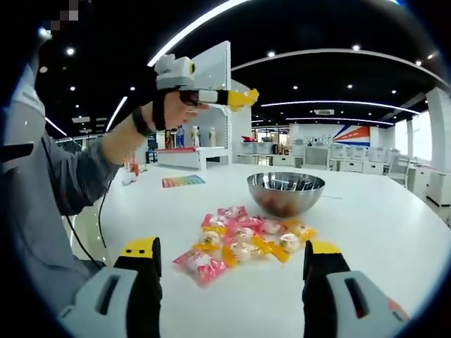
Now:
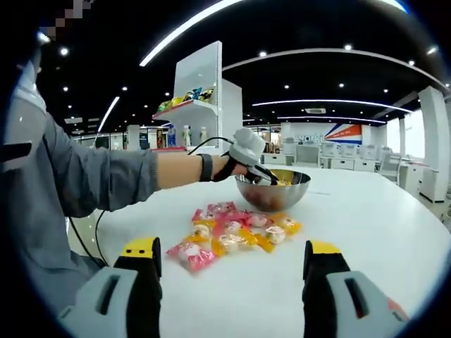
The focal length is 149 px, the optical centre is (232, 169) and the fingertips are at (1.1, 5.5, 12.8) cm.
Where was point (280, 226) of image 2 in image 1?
[294, 234]
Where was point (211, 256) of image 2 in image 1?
[223, 266]
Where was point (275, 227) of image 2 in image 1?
[290, 235]
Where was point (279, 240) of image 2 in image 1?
[293, 248]
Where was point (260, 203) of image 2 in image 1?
[272, 208]
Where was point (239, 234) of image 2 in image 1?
[252, 242]
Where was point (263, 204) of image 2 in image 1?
[276, 209]
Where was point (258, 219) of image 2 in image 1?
[271, 225]
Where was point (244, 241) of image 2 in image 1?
[257, 250]
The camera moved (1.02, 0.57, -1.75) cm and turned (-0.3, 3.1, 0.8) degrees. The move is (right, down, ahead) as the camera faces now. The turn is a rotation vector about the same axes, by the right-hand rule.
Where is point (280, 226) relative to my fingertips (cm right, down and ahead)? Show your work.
Same point in image 1: (294, 234)
Lens distortion: too large to triangulate
Depth by eye: about 25.9 cm
Right of the camera: about 9.2 cm
Down from the camera: about 10.9 cm
From the fingertips = (right, down, depth) - fingertips = (9.2, 10.9, 25.9) - (1.1, 5.5, 12.8) = (8.1, 5.4, 13.1) cm
Between the fingers? no
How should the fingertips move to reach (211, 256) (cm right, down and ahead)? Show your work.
Same point in image 1: (223, 266)
Lens distortion: too large to triangulate
Depth by eye: about 20.0 cm
Right of the camera: about -3.1 cm
Down from the camera: about 13.4 cm
From the fingertips = (right, down, depth) - fingertips = (-3.1, 13.4, 20.0) - (1.1, 5.5, 12.8) = (-4.2, 7.9, 7.2) cm
Between the fingers? no
